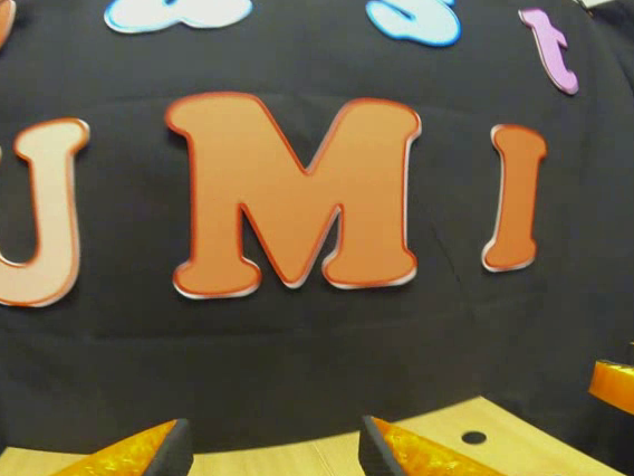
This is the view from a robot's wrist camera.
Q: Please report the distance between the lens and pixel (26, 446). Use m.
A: 0.433 metres
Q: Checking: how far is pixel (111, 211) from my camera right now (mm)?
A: 430 millimetres
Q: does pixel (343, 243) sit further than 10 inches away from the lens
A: Yes
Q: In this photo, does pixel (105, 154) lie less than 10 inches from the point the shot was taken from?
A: No
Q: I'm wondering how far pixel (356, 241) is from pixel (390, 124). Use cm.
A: 21.8 centimetres
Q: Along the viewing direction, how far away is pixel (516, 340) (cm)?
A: 77.8 centimetres
